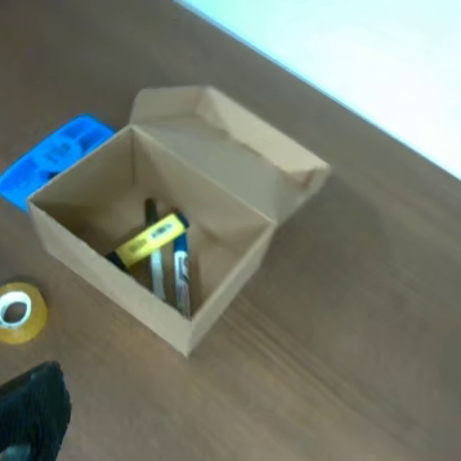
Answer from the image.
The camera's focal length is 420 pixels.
approach-axis distance from the jaw tips to the box at <198, 155>:
384mm
the box at <198, 155> side relative to gripper (left/right):
left
